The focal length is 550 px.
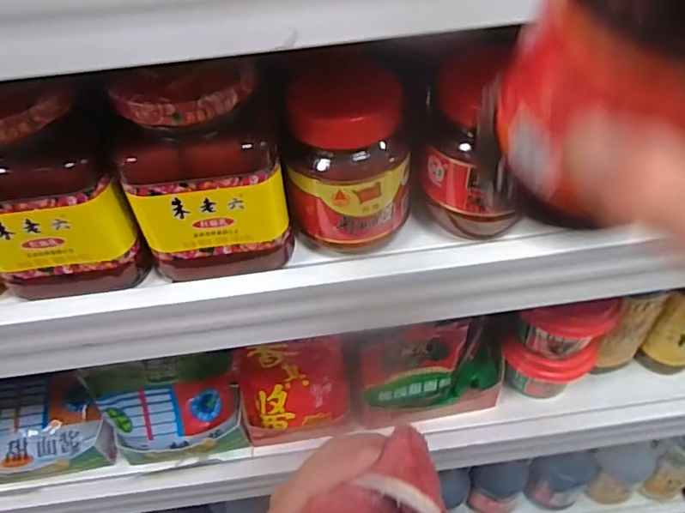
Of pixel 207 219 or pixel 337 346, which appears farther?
pixel 337 346

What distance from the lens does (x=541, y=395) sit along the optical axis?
62.6cm

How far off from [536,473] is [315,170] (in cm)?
71.9

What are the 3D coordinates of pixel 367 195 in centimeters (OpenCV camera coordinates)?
(1.6, -3.8, 34.1)

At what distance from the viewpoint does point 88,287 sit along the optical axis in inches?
14.93

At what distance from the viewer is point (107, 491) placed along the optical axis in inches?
24.68

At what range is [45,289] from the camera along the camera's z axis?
371 millimetres

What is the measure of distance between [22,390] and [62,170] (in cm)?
40.5

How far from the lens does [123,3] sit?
226 millimetres

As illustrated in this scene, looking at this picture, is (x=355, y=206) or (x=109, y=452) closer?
(x=355, y=206)

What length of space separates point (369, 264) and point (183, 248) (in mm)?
129

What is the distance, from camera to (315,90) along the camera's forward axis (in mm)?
328

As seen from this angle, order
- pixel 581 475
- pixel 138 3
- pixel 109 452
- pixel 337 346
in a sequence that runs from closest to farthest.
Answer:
1. pixel 138 3
2. pixel 337 346
3. pixel 109 452
4. pixel 581 475

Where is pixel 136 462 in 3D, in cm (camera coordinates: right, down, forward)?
(-22.7, 22.7, 60.2)

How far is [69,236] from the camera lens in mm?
336

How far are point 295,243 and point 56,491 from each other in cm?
45.4

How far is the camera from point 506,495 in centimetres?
86.6

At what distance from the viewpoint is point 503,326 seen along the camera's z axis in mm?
584

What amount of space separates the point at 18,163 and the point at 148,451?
360 mm

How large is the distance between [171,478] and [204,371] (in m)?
0.163

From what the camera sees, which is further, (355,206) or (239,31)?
(355,206)

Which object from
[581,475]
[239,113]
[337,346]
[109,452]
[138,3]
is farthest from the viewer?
[581,475]

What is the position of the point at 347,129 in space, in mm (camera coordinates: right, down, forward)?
(3, -76, 328)
